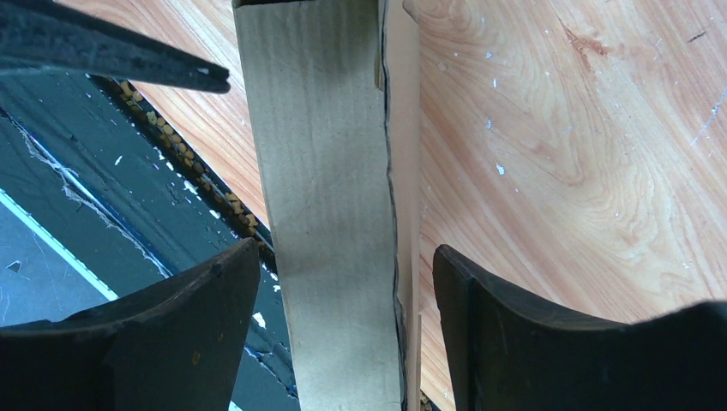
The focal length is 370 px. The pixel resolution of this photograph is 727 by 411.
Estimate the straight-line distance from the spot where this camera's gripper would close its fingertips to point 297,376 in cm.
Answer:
5.8

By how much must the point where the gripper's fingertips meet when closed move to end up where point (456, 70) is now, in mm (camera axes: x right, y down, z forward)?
(56, -87, 40)

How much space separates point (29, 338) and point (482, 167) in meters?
0.198

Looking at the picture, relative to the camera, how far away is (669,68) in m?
0.175

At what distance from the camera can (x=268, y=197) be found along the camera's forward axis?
12.5 centimetres

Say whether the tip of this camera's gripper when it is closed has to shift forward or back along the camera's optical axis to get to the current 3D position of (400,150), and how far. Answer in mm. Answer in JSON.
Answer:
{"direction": "back", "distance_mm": 19}

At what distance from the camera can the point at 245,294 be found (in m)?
0.130

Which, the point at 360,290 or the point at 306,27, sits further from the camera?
the point at 360,290

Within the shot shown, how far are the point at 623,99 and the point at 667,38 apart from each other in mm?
30

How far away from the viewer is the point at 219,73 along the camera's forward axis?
0.071 meters

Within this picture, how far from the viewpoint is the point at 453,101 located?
0.195 meters

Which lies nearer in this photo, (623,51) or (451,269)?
(451,269)

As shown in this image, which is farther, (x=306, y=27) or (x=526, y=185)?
(x=526, y=185)

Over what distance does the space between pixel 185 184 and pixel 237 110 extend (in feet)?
0.211

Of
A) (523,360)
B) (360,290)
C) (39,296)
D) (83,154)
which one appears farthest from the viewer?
(39,296)

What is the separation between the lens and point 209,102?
216 millimetres

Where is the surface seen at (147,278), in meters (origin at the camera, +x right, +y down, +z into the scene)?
(-0.157, 0.056, 0.269)

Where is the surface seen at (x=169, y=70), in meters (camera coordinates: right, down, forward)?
(-0.032, -0.022, 0.062)

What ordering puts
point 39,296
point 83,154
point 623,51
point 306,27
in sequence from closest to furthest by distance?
point 306,27
point 623,51
point 83,154
point 39,296

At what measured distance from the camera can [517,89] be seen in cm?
18.8

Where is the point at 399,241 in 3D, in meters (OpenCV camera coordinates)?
(0.013, 0.013, 0.125)

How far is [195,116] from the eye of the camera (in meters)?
0.220

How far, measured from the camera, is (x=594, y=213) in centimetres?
20.6

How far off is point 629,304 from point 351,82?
226 mm

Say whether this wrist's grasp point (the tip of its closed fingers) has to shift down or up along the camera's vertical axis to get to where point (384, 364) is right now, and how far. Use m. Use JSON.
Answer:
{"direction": "down", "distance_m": 0.044}

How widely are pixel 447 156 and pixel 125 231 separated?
0.224 meters
